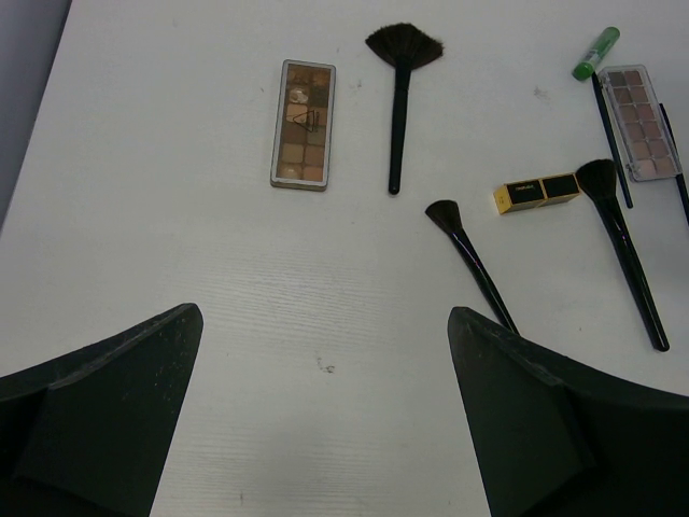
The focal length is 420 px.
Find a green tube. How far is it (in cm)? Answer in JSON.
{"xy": [608, 37], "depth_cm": 43.9}
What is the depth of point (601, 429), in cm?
6.5
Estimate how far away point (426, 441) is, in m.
0.341
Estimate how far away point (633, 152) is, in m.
0.422
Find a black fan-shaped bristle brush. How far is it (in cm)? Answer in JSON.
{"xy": [401, 43], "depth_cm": 42.2}
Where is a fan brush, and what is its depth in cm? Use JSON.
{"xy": [444, 212], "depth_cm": 38.1}
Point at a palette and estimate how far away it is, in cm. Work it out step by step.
Location: (307, 83)
Edges: (277, 122), (330, 127)
Span in the image = sqrt((330 - 277)^2 + (127 - 122)^2) = 53 px
Physical span: about 5.0 cm
Distance = focal length * physical span / span in the image = 420 * 5.0 / 53 = 39.6 cm
